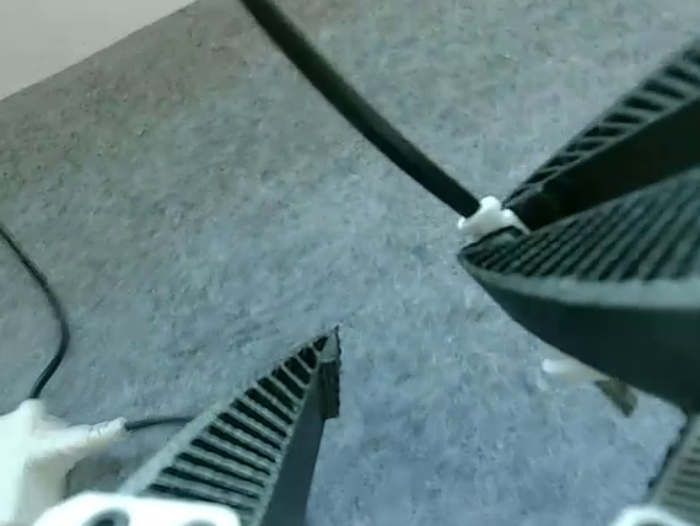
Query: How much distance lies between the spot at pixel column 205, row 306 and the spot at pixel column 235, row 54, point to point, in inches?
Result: Straight line: 8.2 in.
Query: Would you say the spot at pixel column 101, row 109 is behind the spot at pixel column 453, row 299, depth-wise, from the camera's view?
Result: yep
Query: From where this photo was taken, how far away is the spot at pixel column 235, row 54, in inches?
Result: It's roughly 15.7 in from the lens.
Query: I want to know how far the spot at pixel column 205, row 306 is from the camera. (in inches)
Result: It's 10.9 in away.
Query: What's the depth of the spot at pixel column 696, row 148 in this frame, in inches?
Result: Estimated at 3.4 in.
